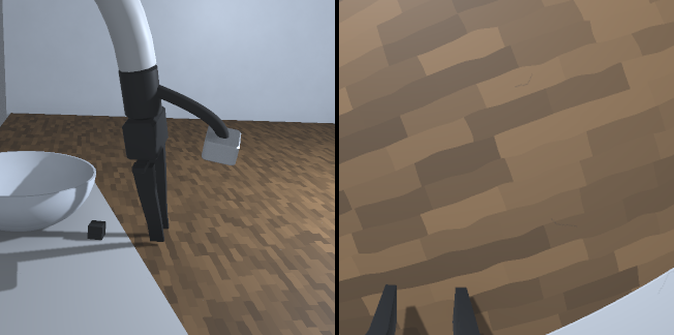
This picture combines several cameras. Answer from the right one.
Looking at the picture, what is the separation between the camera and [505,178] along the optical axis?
129 mm

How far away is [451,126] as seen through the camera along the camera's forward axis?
12.7 centimetres

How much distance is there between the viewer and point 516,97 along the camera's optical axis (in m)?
0.13

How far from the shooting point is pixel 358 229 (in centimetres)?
13.0

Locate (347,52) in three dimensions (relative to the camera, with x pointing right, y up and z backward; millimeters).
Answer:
(-63, 48, -124)

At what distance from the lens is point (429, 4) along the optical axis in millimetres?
123

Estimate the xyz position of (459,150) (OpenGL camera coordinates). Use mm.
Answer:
(-17, 6, -128)

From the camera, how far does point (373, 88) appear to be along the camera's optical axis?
12.5cm

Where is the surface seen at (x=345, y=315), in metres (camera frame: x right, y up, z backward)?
(-0.071, -0.069, -0.134)

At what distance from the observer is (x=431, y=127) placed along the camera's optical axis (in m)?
0.13

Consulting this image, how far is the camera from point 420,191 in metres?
0.13

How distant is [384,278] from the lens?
0.13 metres
